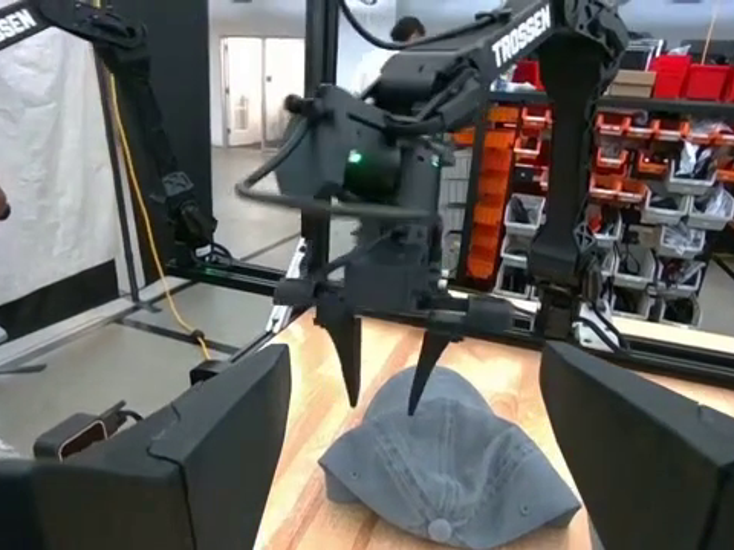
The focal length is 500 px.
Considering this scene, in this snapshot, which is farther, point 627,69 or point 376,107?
point 627,69

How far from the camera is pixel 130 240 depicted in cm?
273.5

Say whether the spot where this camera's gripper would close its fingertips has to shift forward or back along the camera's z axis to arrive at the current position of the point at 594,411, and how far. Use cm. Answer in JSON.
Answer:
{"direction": "back", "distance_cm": 2.6}

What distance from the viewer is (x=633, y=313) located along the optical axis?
2198 mm

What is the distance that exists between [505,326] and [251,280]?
56.4cm

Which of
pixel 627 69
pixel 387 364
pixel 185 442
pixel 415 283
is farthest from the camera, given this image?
pixel 627 69

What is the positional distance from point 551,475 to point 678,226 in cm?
197.9

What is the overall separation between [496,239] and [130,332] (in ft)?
6.47

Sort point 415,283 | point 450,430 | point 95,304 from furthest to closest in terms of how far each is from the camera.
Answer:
point 95,304 → point 450,430 → point 415,283

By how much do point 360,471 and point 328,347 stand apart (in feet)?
0.89

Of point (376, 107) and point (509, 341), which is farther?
point (509, 341)

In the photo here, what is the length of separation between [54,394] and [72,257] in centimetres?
78.5

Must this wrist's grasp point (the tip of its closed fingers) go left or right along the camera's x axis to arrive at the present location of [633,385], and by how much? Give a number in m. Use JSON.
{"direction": "right", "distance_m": 0.034}

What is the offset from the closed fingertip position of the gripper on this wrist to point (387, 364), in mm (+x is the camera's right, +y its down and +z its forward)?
(16, 94, 517)

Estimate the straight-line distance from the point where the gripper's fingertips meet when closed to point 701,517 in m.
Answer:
0.06

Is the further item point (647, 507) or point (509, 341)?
point (509, 341)

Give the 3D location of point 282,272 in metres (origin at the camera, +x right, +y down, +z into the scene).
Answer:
(-0.145, -0.004, 0.841)

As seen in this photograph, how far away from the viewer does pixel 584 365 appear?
89 mm

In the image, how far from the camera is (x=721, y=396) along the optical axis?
58.3cm

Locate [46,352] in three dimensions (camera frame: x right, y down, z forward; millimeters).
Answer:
(-1529, 369, 2313)

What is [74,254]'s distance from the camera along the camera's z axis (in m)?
2.48

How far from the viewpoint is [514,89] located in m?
2.33

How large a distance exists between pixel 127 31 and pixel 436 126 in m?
0.56

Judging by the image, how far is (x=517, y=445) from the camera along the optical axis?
0.40 metres

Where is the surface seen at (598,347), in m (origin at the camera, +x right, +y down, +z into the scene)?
(0.307, 0.096, 0.650)

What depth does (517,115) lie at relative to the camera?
2.31m

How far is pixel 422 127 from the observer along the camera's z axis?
1.108 ft
